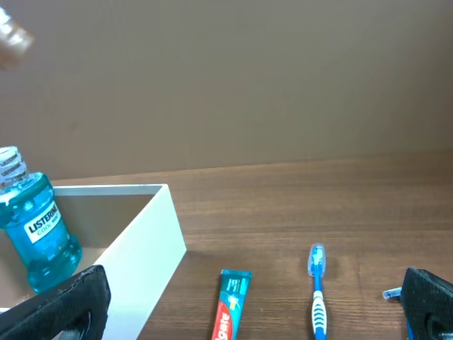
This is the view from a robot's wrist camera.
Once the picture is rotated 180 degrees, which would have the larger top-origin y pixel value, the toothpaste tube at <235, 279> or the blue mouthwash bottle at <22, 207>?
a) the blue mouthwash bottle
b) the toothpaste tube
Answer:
a
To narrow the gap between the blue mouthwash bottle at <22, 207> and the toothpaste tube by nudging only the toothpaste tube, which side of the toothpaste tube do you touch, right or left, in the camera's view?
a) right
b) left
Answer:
a
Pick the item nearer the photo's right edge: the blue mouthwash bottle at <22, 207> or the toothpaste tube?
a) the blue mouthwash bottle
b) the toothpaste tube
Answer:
b
